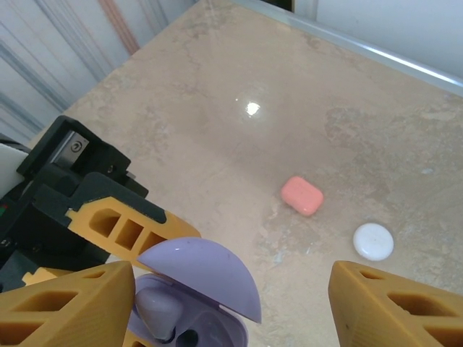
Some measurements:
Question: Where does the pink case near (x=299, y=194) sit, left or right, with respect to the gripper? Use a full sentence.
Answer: For alignment with the pink case, the direction of travel is right.

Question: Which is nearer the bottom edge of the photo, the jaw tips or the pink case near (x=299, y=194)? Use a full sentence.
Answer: The jaw tips are closer to the bottom edge than the pink case near (x=299, y=194).

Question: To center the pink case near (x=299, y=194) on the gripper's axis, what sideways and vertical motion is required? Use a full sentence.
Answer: To center the pink case near (x=299, y=194) on the tool axis, the gripper moves 0.099 meters right and 0.148 meters down.

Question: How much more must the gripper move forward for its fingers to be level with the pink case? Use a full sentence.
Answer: Along where the gripper points, the separation between its tips and the pink case is 0.294 meters.

